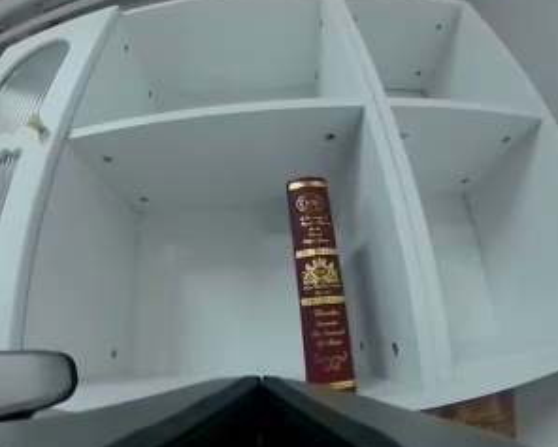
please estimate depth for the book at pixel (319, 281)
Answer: About 267 millimeters
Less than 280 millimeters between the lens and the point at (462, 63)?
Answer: No
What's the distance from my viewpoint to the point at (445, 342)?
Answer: About 214 millimeters
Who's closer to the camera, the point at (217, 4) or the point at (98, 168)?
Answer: The point at (98, 168)
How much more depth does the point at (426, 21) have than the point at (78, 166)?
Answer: About 141 millimeters
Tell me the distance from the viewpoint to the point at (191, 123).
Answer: About 331 millimeters
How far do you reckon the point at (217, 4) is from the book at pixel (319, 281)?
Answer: About 530 millimeters
